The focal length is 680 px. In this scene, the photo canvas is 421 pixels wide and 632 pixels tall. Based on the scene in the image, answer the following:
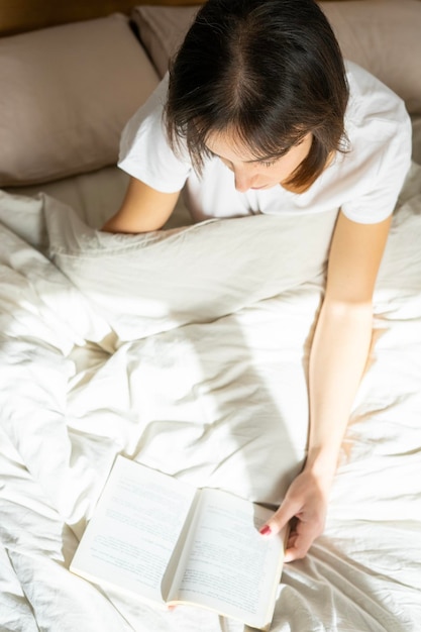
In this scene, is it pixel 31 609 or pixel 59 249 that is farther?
pixel 59 249

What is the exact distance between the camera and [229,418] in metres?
1.09

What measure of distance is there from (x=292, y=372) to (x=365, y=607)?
0.38m

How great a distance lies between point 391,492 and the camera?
1.05 meters

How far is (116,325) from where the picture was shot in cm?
116

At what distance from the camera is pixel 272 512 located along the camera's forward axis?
105 cm

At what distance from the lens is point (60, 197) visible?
1398mm

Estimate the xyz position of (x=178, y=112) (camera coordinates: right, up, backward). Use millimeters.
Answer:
(-38, 238, -798)

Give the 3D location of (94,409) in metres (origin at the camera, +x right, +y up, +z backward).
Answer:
(-0.19, -0.15, -1.09)

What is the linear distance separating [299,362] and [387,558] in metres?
0.34

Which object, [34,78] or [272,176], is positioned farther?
[34,78]

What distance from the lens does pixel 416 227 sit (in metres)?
1.23

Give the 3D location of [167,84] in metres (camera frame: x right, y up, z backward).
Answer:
(-0.06, 0.34, -1.01)

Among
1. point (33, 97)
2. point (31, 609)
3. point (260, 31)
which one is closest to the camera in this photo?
point (260, 31)

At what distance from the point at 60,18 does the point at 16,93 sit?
0.35 meters

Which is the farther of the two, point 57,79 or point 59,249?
point 57,79

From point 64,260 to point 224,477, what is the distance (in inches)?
17.6

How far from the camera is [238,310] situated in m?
1.21

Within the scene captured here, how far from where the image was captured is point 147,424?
1098 millimetres

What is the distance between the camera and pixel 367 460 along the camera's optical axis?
1072 millimetres

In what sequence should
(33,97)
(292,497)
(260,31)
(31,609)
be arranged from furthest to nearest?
(33,97)
(292,497)
(31,609)
(260,31)

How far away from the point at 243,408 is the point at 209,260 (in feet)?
0.82

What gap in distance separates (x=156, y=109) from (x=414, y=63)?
0.83m
